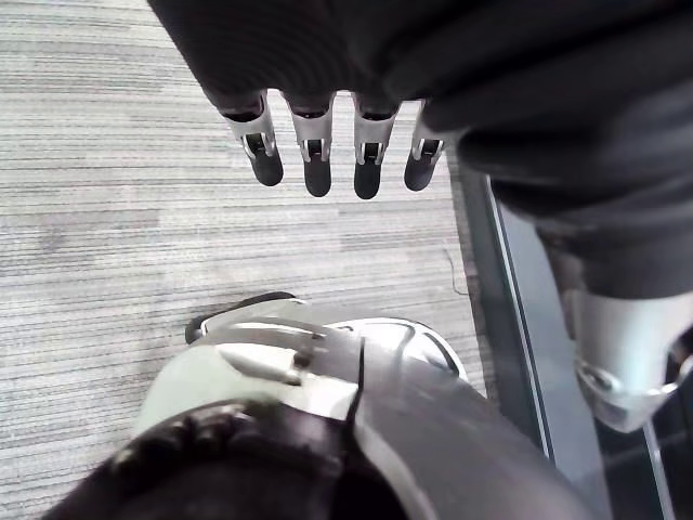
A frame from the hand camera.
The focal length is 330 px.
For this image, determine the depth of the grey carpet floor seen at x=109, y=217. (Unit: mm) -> 535
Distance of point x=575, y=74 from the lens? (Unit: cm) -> 5.0
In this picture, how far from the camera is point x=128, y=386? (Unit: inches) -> 19.9
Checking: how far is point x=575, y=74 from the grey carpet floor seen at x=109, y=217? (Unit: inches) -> 25.7
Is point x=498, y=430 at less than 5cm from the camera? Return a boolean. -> false
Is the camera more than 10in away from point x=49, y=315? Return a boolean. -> true
